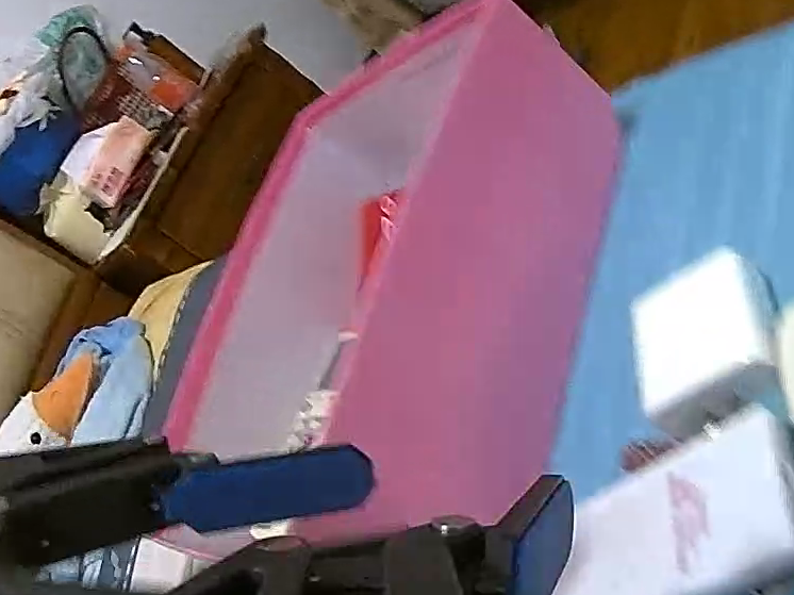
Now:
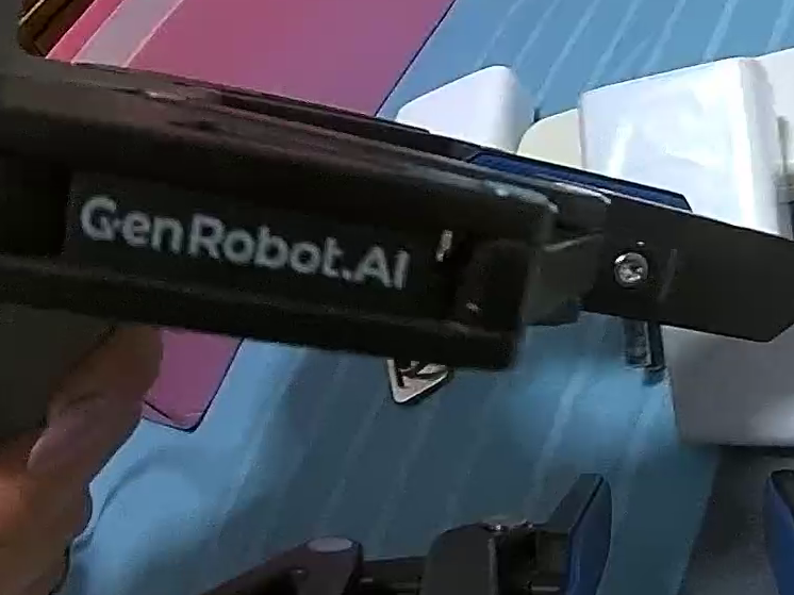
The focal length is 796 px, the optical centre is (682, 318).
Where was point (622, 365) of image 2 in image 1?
out of view
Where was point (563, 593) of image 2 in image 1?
on the gripper
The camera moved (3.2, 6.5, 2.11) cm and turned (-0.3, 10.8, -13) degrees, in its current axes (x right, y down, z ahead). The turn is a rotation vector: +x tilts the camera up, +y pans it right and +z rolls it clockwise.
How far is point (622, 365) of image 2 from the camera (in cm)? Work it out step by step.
Match in image 1: out of view, so can't triangulate
Depth ~ 20.5 cm
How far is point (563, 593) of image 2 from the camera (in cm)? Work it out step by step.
Match in image 1: it moves with the camera, so can't triangulate
Depth ~ 9.3 cm
